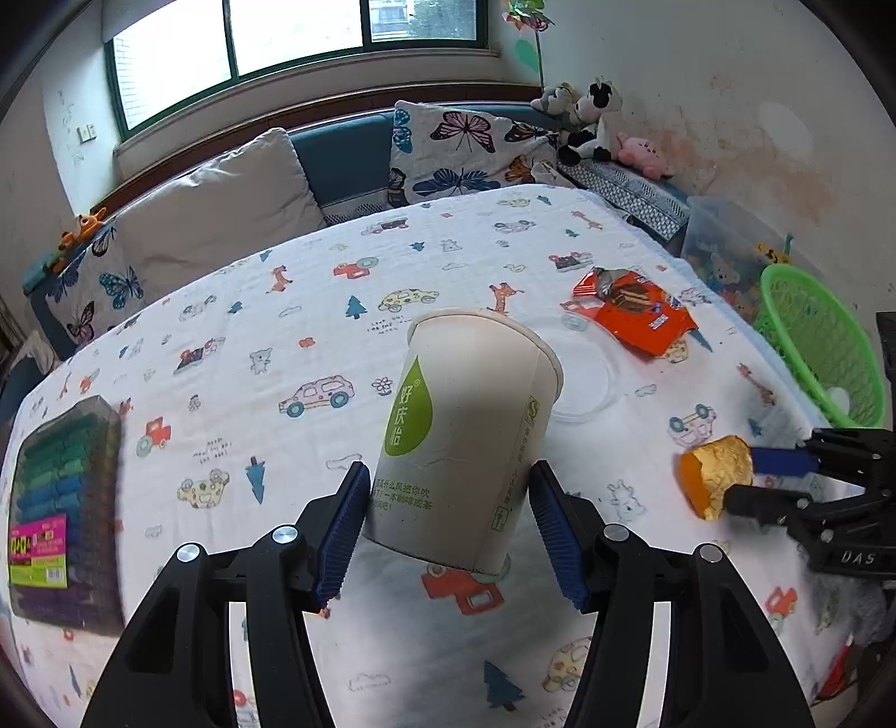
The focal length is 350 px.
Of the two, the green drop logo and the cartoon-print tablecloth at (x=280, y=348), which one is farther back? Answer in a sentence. That's the cartoon-print tablecloth.
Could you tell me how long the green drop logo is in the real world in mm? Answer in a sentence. My estimate is 26 mm.
